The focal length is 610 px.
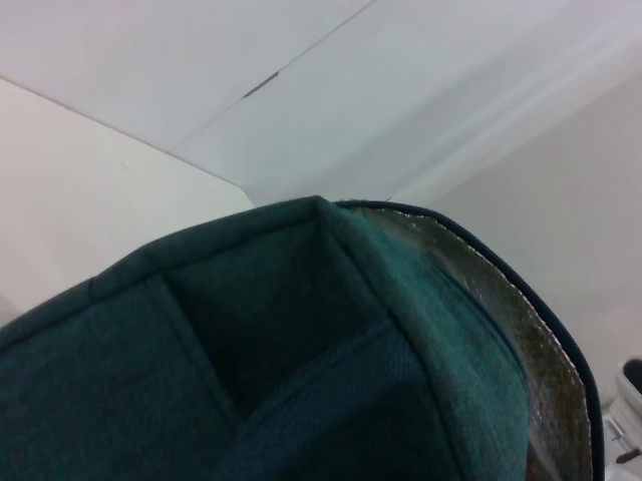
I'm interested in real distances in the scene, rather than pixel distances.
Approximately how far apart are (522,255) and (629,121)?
0.43 metres

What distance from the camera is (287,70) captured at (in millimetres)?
602

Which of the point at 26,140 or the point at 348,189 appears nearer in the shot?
the point at 26,140

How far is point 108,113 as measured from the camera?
0.53 meters

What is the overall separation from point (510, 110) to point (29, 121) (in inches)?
38.54

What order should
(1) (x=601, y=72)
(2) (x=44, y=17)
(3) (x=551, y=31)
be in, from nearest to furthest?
(2) (x=44, y=17)
(3) (x=551, y=31)
(1) (x=601, y=72)

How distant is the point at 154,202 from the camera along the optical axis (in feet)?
1.80

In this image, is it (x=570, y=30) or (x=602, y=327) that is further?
(x=602, y=327)

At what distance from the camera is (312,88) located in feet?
2.18

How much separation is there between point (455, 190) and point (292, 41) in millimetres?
1181

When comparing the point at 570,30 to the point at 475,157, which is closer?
the point at 570,30

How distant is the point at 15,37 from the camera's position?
0.40 m

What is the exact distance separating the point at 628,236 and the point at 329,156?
1058 millimetres

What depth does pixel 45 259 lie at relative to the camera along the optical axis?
0.36 metres

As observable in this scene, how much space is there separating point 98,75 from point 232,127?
199mm

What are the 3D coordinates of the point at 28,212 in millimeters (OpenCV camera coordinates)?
(-171, -18, 369)

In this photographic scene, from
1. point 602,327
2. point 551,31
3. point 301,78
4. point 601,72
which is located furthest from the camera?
point 602,327

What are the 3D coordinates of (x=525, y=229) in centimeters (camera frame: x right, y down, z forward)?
(56.0, -3.6, 163.5)

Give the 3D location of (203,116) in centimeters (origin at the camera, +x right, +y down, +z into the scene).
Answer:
(-11.0, -12.5, 60.4)

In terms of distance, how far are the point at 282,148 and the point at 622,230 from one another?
1172 millimetres

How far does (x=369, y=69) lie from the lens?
693 millimetres

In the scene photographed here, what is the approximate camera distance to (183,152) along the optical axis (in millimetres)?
656

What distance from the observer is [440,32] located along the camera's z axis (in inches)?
27.70
